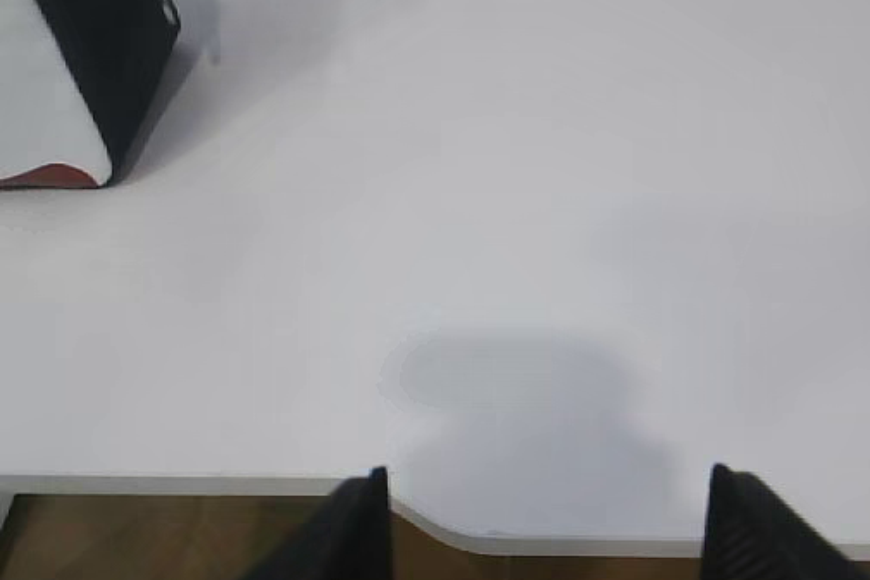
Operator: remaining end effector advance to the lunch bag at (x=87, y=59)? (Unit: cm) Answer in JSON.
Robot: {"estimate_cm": 32}
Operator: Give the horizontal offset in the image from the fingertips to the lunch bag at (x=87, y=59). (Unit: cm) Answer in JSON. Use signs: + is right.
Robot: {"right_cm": -21}
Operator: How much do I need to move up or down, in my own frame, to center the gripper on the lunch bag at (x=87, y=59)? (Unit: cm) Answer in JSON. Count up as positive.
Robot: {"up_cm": 3}
